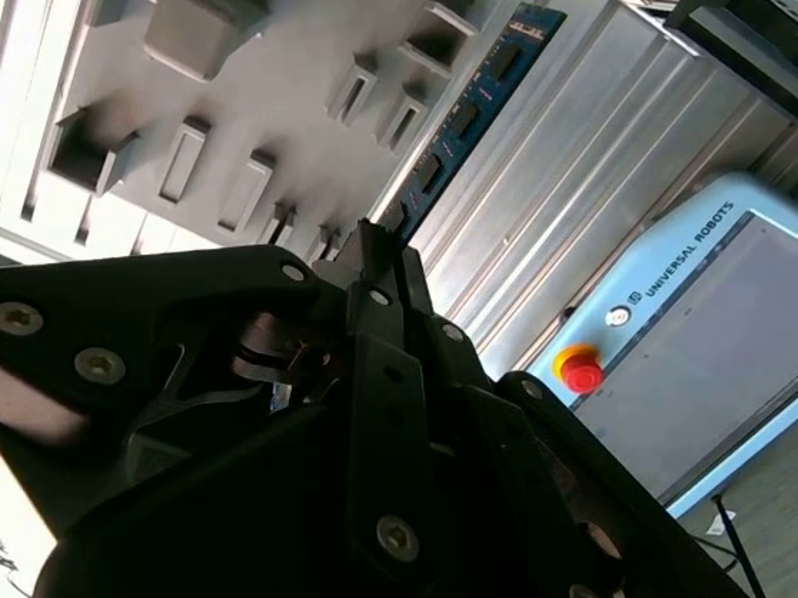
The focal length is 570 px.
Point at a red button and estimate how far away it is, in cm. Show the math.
Location: (582, 375)
Endpoints: (561, 374), (602, 374)
Size in the image = 602 − 561 = 41 px
Physical size ≈ 3.0 cm
Distance = focal length × physical size / size in the image = 570 × 3.0 / 41 = 41.7 cm
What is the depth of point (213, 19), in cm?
21.1
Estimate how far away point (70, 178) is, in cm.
34.6
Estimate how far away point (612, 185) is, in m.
0.396
